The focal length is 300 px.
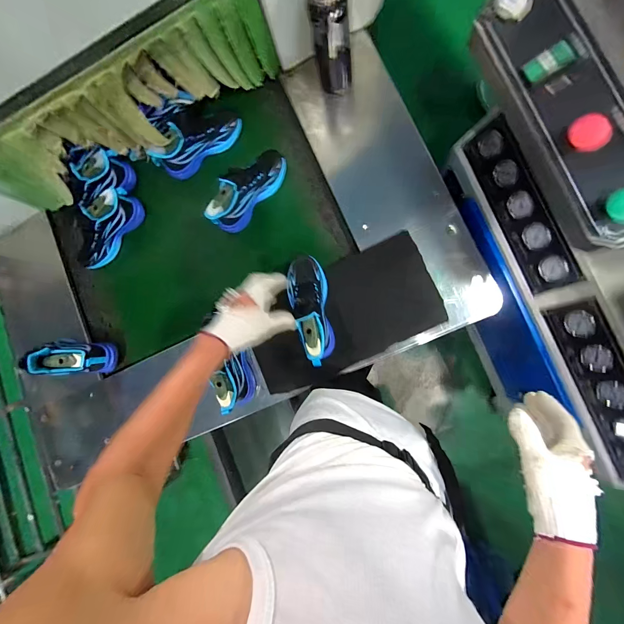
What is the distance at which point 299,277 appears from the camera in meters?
0.677

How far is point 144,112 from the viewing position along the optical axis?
2.349ft

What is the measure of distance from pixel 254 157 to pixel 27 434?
1.176 m

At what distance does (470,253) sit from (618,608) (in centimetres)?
186.5

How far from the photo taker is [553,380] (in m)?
0.726

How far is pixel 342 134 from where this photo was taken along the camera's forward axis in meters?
0.827

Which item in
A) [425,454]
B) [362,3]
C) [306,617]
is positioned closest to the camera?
[306,617]

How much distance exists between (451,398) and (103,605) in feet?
4.470

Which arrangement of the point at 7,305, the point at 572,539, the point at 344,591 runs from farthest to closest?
the point at 7,305, the point at 572,539, the point at 344,591

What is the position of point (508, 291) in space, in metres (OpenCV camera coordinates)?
(0.502, -0.054, 0.759)

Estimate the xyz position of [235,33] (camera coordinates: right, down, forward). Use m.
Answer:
(-0.168, -0.609, 0.650)

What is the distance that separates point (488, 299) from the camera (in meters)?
0.663

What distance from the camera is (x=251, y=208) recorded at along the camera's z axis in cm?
76.0

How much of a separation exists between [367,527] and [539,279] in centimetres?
68.6

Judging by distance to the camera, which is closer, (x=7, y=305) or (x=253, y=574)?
(x=253, y=574)

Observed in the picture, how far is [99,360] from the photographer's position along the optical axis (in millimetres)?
758

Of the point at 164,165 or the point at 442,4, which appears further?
the point at 442,4

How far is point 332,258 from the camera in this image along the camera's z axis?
2.503 feet

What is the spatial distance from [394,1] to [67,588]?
6.704ft

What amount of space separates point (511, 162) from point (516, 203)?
90 millimetres

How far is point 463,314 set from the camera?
0.668 meters

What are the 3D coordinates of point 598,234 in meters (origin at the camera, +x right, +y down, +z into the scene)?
(0.399, -0.109, 0.415)

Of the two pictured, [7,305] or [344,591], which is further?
[7,305]
